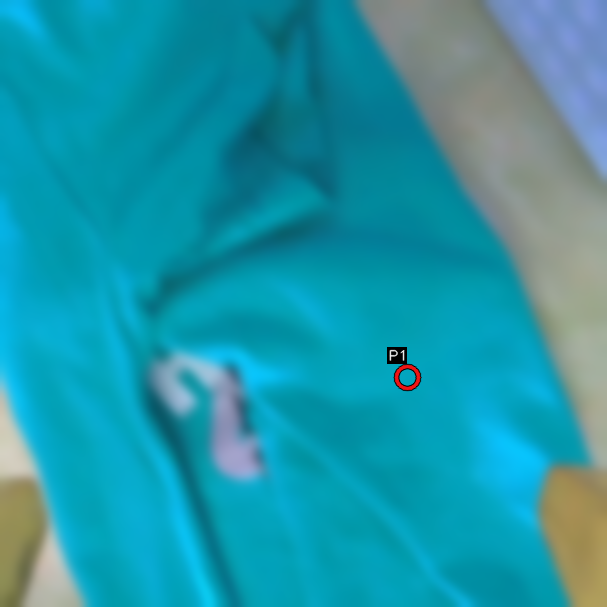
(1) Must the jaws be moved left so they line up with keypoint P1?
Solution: No.
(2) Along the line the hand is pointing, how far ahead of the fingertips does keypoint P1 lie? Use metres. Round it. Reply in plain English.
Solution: The axial distance from the jaws to keypoint P1 is 0.09 m.
